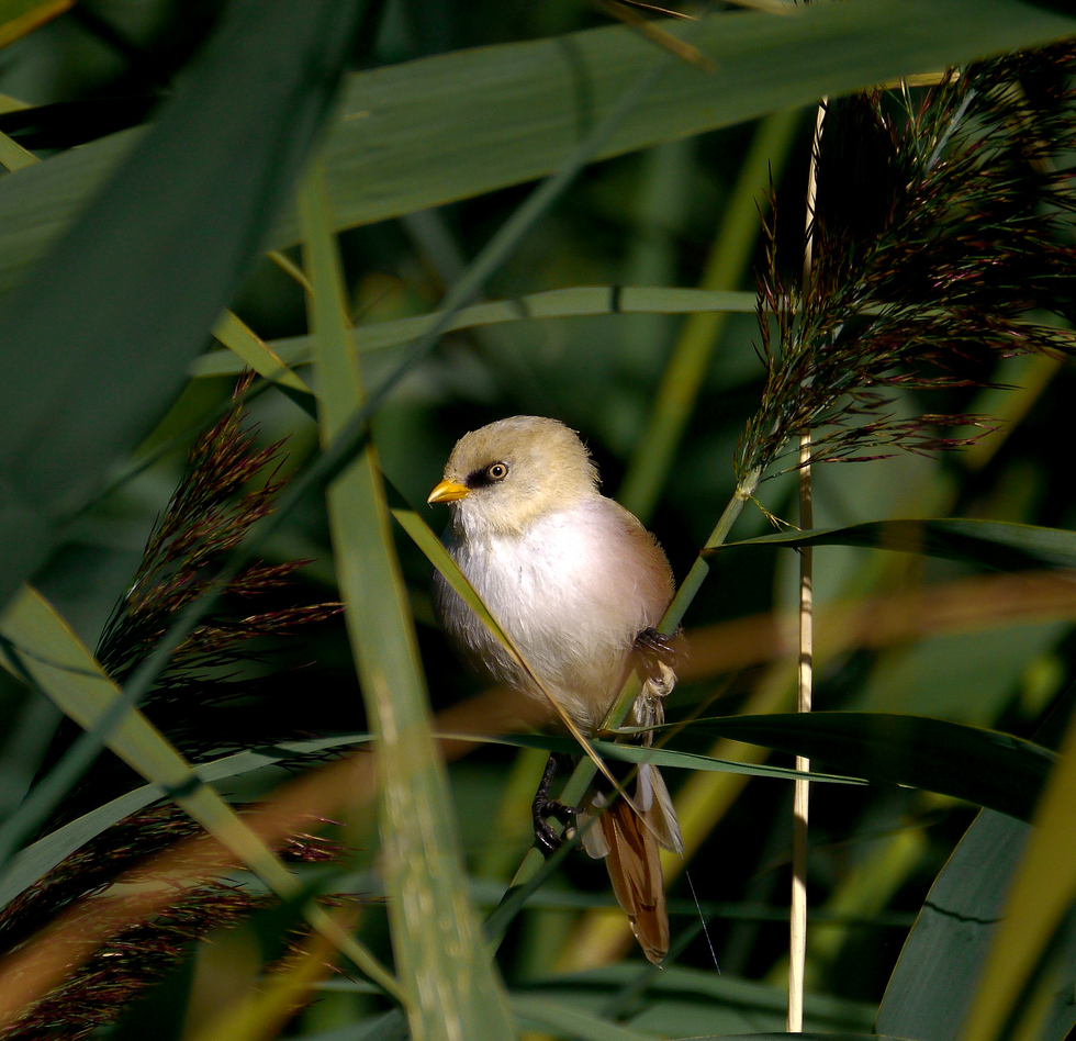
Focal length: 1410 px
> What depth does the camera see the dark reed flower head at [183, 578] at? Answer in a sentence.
The distance from the camera to the dark reed flower head at [183, 578] comes out to 30 cm.
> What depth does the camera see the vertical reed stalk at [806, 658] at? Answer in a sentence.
The distance from the camera to the vertical reed stalk at [806, 658] comes out to 32 cm.
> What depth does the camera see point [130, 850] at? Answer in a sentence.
The distance from the camera to point [130, 850] comes out to 29 cm.
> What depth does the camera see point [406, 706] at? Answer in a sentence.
The distance from the camera to point [406, 706] comes out to 23 cm.
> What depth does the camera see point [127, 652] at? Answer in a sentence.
The distance from the camera to point [127, 652] comes out to 30 cm.
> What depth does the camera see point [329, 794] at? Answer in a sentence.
The distance from the camera to point [329, 794] comes out to 31 cm.
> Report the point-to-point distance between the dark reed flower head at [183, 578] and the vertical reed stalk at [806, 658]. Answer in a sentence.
Between the dark reed flower head at [183, 578] and the vertical reed stalk at [806, 658], the distance is 14 cm.
